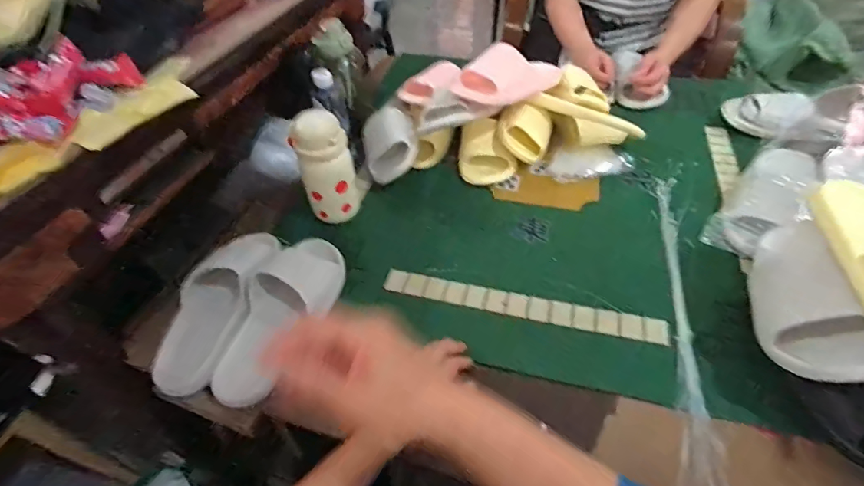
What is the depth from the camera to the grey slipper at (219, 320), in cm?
60.5
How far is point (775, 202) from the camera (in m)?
0.646
